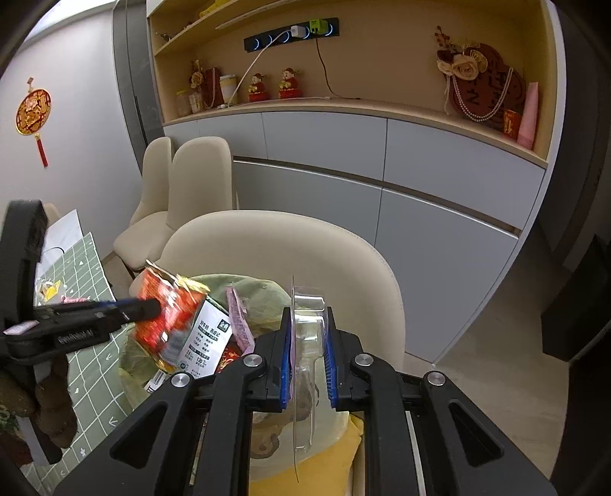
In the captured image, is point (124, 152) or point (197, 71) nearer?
point (197, 71)

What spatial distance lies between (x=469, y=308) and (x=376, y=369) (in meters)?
0.774

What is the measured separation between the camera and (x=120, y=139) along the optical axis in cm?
136.5

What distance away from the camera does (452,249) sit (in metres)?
0.570

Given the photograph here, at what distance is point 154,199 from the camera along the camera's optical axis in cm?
118.9

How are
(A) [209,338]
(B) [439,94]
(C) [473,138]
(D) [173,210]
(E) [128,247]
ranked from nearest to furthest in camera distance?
1. (A) [209,338]
2. (C) [473,138]
3. (B) [439,94]
4. (D) [173,210]
5. (E) [128,247]

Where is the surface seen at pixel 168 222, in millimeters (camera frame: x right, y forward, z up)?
(-634, 951, 161)

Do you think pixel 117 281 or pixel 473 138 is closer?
pixel 473 138

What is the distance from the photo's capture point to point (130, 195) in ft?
5.516

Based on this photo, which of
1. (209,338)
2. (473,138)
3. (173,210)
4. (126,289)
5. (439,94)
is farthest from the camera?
(126,289)

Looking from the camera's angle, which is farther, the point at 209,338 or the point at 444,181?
the point at 444,181

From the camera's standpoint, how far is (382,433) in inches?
1.76

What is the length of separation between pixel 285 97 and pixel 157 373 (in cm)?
98.4

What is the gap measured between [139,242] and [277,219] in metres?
1.180

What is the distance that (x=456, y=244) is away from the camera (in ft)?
1.815

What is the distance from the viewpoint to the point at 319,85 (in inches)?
29.51

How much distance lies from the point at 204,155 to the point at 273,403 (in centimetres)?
85.7

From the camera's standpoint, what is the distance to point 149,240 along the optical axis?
1066mm

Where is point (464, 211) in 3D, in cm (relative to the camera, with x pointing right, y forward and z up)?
(39.9, 49.7, 11.5)

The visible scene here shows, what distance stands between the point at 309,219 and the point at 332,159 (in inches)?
17.37

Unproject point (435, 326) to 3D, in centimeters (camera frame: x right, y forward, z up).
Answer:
(48.8, 77.6, -26.3)

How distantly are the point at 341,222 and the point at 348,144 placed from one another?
10.27 inches

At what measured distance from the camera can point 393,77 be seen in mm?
592
